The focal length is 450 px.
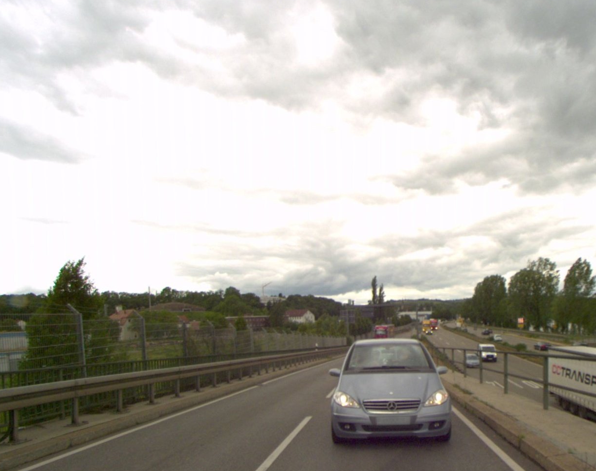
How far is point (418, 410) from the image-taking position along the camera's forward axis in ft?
18.5

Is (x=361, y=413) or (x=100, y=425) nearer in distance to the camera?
(x=361, y=413)

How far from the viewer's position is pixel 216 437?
299 inches

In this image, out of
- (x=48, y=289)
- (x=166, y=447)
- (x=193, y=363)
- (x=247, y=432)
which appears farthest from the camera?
(x=193, y=363)

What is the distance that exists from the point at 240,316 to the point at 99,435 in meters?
21.6

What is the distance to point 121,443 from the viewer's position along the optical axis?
7.56 m

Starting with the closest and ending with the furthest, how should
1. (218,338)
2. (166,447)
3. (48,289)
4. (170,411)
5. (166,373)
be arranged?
1. (166,447)
2. (170,411)
3. (166,373)
4. (48,289)
5. (218,338)

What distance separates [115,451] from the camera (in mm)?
7077

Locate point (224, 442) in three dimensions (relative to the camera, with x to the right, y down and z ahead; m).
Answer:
(-1.24, 3.44, 7.21)

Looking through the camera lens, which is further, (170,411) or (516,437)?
(170,411)

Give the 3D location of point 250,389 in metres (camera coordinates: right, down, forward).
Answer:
(-1.69, 5.44, 15.58)

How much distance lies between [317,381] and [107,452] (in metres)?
11.6

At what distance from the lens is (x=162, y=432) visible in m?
8.44

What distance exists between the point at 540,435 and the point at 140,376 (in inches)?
382

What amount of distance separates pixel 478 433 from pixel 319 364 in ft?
82.6

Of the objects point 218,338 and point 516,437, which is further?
point 218,338

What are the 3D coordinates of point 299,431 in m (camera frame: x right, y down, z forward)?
(0.01, 3.56, 7.75)

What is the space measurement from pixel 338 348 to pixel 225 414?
1446 inches

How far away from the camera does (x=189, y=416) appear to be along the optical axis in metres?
10.2

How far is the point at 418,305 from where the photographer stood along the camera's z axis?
67774 millimetres

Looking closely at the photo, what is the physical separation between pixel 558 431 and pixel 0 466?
777cm

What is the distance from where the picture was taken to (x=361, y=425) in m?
5.69

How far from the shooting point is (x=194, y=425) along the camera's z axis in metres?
8.93
